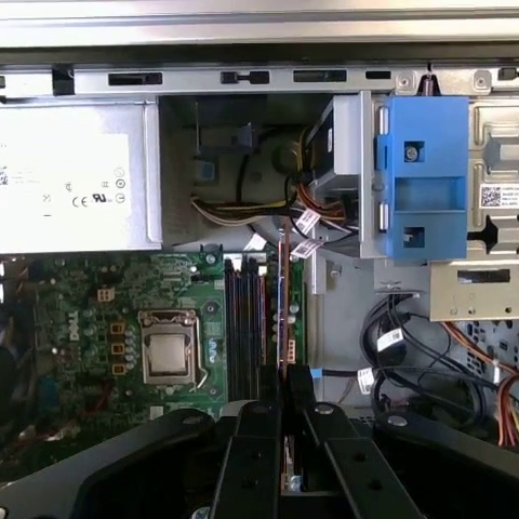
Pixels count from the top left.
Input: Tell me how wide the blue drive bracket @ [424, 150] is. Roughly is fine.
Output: 0.04 m
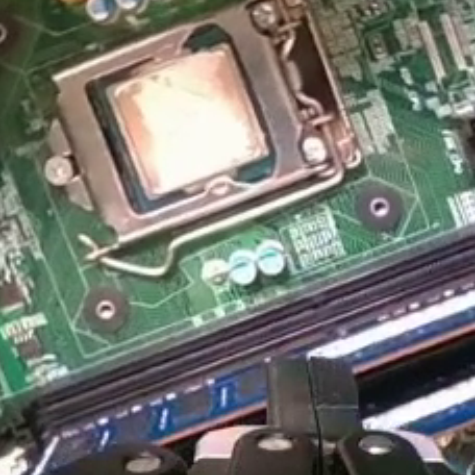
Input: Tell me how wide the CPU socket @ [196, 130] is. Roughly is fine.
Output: 0.05 m
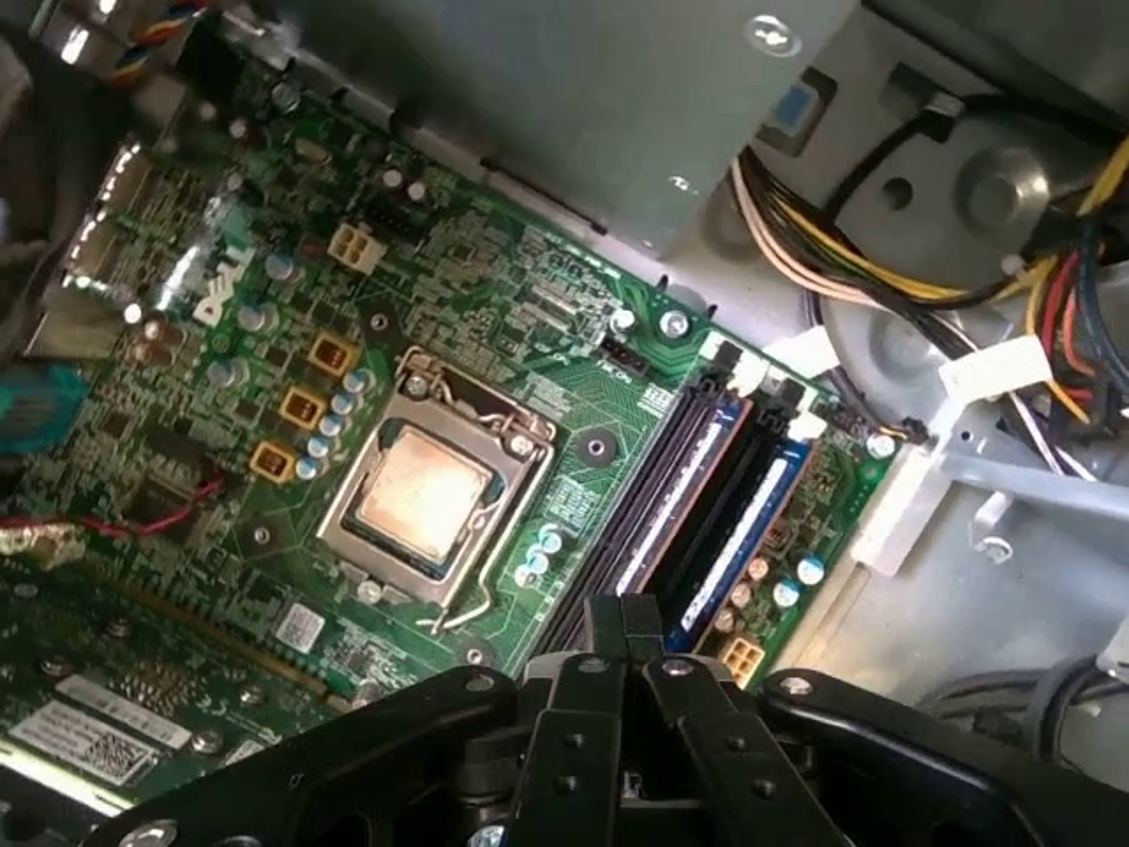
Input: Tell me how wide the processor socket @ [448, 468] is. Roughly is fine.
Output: 0.05 m
